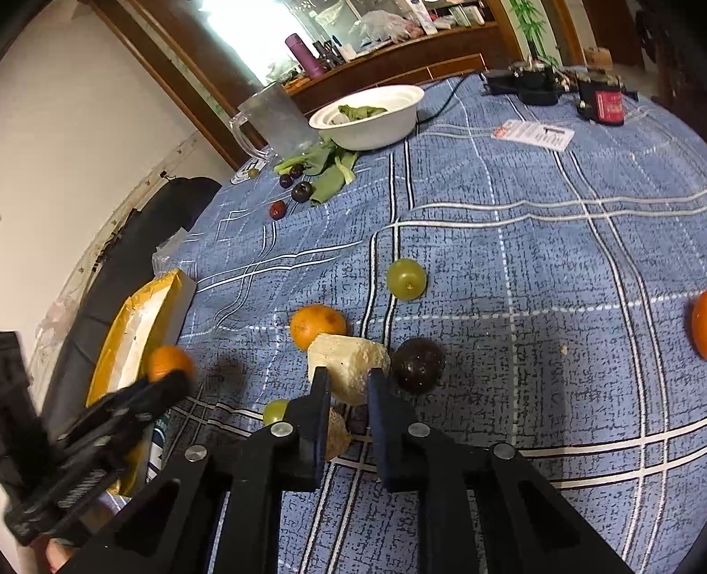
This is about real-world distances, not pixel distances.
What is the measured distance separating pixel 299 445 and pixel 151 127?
6.028 feet

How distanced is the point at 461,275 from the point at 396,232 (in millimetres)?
53

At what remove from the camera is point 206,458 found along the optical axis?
5.9cm

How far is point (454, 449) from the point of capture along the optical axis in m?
0.07

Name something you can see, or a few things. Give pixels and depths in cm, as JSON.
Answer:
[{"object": "dark round fruit", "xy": [418, 365], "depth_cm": 12.0}, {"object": "card", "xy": [534, 134], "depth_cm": 20.9}, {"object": "pale cut fruit chunk", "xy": [349, 362], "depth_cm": 11.8}]

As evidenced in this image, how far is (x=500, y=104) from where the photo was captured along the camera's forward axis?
27.3 centimetres

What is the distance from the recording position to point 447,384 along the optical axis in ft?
0.41

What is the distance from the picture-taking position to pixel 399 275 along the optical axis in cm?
16.1

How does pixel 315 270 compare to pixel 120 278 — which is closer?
pixel 315 270

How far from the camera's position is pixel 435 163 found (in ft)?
0.80

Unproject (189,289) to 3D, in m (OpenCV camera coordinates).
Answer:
(-0.216, 0.000, 0.325)

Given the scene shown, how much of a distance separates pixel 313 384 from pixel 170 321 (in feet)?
0.88

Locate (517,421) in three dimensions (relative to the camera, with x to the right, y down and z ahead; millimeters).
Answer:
(73, 58, 98)

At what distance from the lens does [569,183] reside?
156 millimetres

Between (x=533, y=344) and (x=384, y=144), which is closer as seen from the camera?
(x=533, y=344)

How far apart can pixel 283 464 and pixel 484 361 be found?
0.335 feet

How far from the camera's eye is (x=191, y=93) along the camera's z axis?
107.7cm

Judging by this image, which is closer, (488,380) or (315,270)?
(488,380)
